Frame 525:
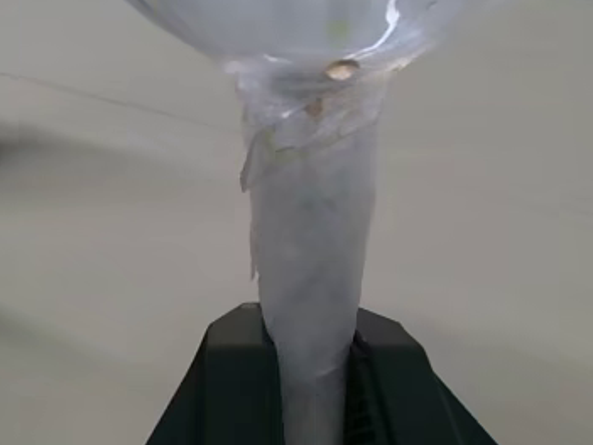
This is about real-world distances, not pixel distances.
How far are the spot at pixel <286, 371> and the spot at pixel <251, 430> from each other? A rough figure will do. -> 14 millimeters
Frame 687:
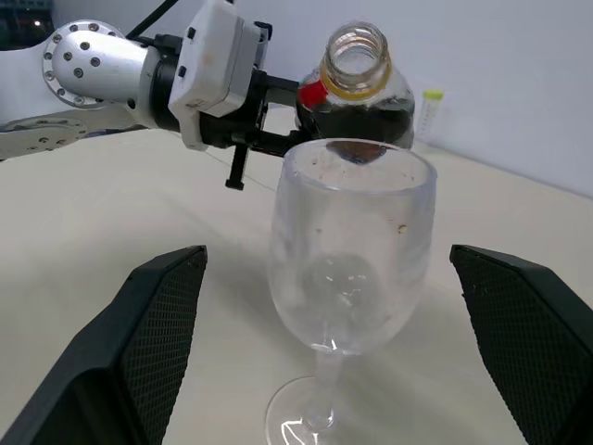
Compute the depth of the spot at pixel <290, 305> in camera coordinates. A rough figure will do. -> 163 millimeters
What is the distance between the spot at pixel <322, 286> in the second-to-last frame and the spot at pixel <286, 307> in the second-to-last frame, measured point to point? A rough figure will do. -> 5 millimeters
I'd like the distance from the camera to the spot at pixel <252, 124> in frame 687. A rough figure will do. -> 235 millimeters
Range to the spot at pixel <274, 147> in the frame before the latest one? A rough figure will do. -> 73 millimeters
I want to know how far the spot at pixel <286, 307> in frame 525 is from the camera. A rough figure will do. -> 77 millimeters
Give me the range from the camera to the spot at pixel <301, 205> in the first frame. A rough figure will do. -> 74 millimeters
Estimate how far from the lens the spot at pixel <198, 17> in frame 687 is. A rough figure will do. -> 187 millimeters
